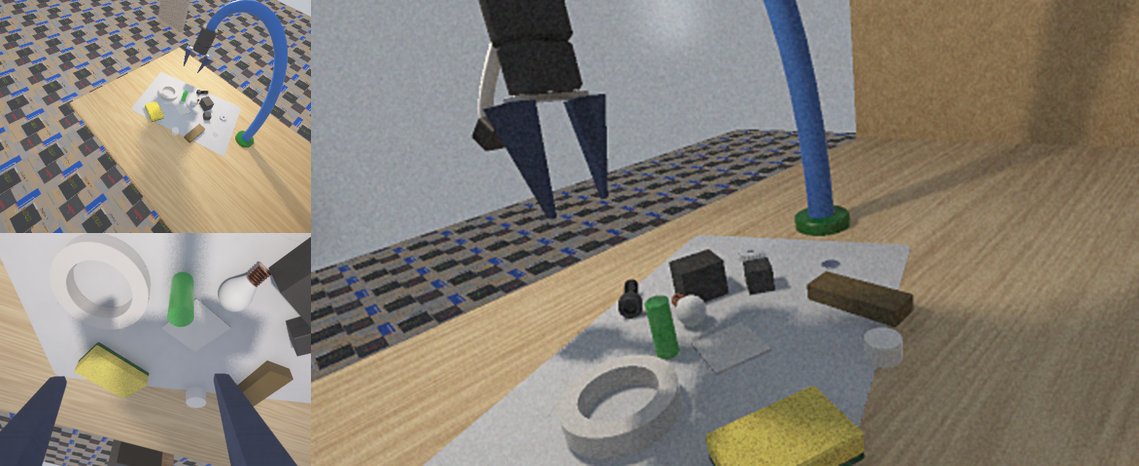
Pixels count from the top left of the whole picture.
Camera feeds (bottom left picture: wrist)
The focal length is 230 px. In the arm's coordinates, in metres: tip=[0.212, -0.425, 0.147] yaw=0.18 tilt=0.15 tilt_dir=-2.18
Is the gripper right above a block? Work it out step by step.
Block: pixel (264, 381)
Spot straight below the gripper: (166, 236)
Error right in the image ≈ 0.153 m
Error up in the image ≈ -0.203 m
Image right, in the arm's axes = (cos(yaw), sin(yaw)) = (cos(0.18), sin(0.18)) = (0.984, 0.179)
Image up, in the arm's axes = (-sin(yaw), cos(yaw)) = (-0.179, 0.984)
Move = error right · image right + error up · image up = 0.153 · (0.984, 0.179) + (-0.203) · (-0.179, 0.984) = (0.187, -0.172) m
Target = tip + move = (0.212, -0.425) + (0.187, -0.172) = (0.399, -0.597) m
Length of the move = √(0.187² + (-0.172)²) = 0.254 m
Lined up (within 0.02 m)? 0.254 ≥ 0.02, so no
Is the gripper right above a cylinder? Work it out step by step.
Cylinder: pixel (181, 300)
Spot straight below the gripper: (166, 236)
Error right in the image ≈ 0.019 m
Error up in the image ≈ -0.037 m
Image right, in the arm's axes = (cos(yaw), sin(yaw)) = (cos(0.18), sin(0.18)) = (0.984, 0.179)
Image up, in the arm's axes = (-sin(yaw), cos(yaw)) = (-0.179, 0.984)
Move = error right · image right + error up · image up = 0.019 · (0.984, 0.179) + (-0.037) · (-0.179, 0.984) = (0.025, -0.033) m
Target = tip + move = (0.212, -0.425) + (0.025, -0.033) = (0.237, -0.458) m
Length of the move = √(0.025² + (-0.033)²) = 0.041 m
Lined up (within 0.02 m)? 0.041 ≥ 0.02, so no
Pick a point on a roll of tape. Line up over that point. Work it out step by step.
Roll of tape: pixel (112, 256)
Spot straight below the gripper: (166, 236)
Error right in the image ≈ -0.053 m
Error up in the image ≈ -0.011 m
Image right, in the arm's axes = (cos(yaw), sin(yaw)) = (cos(0.18), sin(0.18)) = (0.984, 0.179)
Image up, in the arm's axes = (-sin(yaw), cos(yaw)) = (-0.179, 0.984)
Move = error right · image right + error up · image up = -0.053 · (0.984, 0.179) + (-0.011) · (-0.179, 0.984) = (-0.050, -0.020) m
Target = tip + move = (0.212, -0.425) + (-0.050, -0.020) = (0.162, -0.445) m
Length of the move = √((-0.050)² + (-0.020)²) = 0.054 m
Lined up already (within 0.02 m)? 0.054 ≥ 0.02, so no
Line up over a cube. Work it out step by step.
Cube: pixel (300, 335)
Spot straight below the gripper: (166, 236)
Error right in the image ≈ 0.157 m
Error up in the image ≈ -0.096 m
Image right, in the arm's axes = (cos(yaw), sin(yaw)) = (cos(0.18), sin(0.18)) = (0.984, 0.179)
Image up, in the arm's axes = (-sin(yaw), cos(yaw)) = (-0.179, 0.984)
Move = error right · image right + error up · image up = 0.157 · (0.984, 0.179) + (-0.096) · (-0.179, 0.984) = (0.172, -0.066) m
Target = tip + move = (0.212, -0.425) + (0.172, -0.066) = (0.384, -0.491) m
Length of the move = √(0.172² + (-0.066)²) = 0.184 m
Lined up already (within 0.02 m)? 0.184 ≥ 0.02, so no
